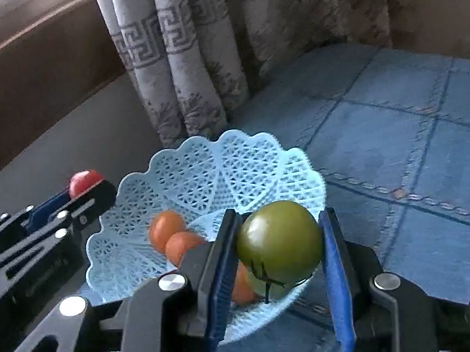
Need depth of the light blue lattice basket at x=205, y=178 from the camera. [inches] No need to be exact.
13 inches
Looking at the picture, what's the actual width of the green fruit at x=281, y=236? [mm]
28 millimeters
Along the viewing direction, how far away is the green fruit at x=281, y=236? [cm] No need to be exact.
10 centimeters
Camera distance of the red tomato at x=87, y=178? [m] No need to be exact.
0.20 meters
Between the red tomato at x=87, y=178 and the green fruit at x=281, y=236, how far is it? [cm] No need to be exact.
16 centimeters
